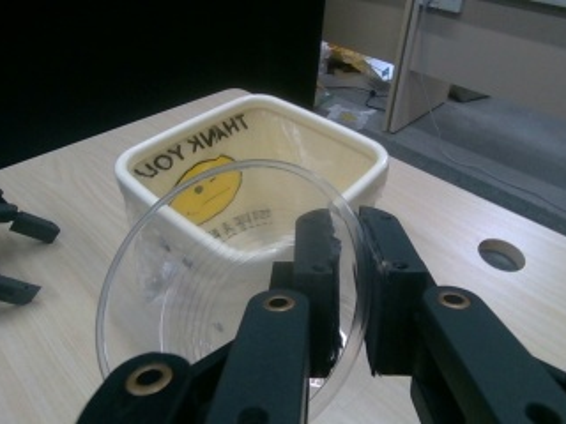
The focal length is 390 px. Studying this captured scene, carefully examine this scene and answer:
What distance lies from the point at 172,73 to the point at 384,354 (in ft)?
4.791

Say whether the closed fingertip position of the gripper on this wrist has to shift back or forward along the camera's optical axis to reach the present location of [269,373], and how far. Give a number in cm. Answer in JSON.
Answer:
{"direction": "back", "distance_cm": 5.7}

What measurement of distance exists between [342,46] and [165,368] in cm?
198.2

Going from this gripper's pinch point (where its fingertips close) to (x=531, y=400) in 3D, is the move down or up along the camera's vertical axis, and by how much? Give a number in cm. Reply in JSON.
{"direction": "down", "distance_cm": 1.7}

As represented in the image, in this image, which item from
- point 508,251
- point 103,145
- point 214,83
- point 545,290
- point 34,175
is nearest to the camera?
point 545,290

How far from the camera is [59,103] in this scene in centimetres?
119.0

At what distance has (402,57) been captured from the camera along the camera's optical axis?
159.1cm

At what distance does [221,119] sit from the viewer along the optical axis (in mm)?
338

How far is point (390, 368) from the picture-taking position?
8.1cm

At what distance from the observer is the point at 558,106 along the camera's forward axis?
131.0cm

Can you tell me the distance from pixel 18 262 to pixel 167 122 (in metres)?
0.305

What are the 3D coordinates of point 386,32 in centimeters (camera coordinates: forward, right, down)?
(164.8, 45.4, -78.5)

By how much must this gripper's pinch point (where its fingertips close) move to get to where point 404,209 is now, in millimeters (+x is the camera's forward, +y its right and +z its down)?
(352, 133, -10)

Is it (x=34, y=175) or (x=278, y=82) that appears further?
(x=278, y=82)

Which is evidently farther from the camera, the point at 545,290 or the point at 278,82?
the point at 278,82

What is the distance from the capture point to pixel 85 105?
4.081 ft

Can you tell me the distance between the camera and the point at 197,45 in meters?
1.394

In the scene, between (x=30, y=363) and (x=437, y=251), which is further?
(x=437, y=251)

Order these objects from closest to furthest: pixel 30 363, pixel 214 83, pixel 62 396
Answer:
pixel 62 396, pixel 30 363, pixel 214 83

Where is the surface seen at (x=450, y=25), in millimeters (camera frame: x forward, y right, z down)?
(1422, 639, -713)

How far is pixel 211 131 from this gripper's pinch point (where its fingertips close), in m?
0.249

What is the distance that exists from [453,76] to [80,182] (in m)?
1.478

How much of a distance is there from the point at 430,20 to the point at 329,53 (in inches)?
39.35

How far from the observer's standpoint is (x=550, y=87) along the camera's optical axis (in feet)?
4.243

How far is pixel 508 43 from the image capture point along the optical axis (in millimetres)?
1316

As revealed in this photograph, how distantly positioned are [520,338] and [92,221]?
1.500 feet

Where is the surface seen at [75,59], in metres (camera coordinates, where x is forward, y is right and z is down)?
(1.158, -0.605, -0.448)
